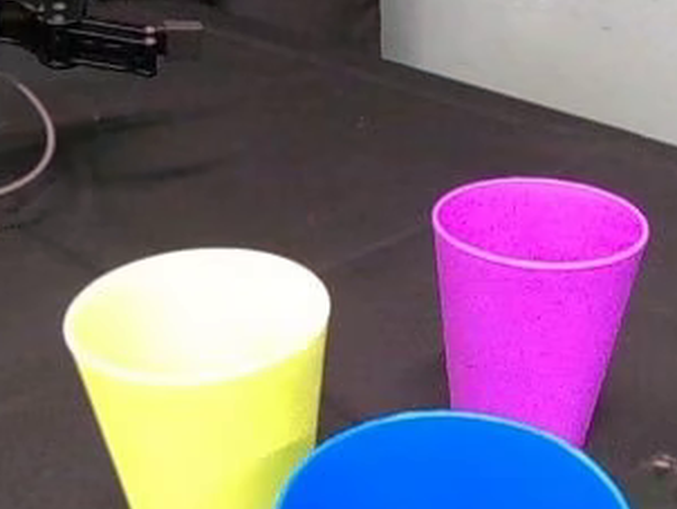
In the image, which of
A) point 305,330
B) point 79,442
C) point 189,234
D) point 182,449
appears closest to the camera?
point 182,449

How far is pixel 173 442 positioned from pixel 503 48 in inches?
33.69

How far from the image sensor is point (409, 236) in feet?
1.44

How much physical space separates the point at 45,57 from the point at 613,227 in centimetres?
29.1

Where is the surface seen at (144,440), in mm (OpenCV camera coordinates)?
(-44, 43, 201)

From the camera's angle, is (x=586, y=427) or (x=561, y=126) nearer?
(x=586, y=427)

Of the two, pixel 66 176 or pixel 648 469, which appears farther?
pixel 66 176

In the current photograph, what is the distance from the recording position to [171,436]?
19.7cm

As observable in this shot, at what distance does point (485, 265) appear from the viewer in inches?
9.53

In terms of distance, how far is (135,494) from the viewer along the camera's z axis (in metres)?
0.22

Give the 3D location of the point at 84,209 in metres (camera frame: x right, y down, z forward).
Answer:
(-0.133, -0.023, 0.474)

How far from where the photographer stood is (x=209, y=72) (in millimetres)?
698

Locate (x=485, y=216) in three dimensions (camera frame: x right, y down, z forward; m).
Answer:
(0.049, -0.012, 0.293)

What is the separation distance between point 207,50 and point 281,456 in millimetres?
598

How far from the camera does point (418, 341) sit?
353 millimetres

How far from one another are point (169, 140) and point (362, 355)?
274 millimetres

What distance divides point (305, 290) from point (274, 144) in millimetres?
340

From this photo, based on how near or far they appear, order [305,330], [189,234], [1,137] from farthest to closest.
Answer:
[1,137], [189,234], [305,330]

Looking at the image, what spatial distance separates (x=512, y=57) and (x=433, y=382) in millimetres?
715

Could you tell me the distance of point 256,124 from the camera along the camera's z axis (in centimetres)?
59.0

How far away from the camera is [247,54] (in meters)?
0.74

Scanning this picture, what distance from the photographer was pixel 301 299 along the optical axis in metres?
0.23
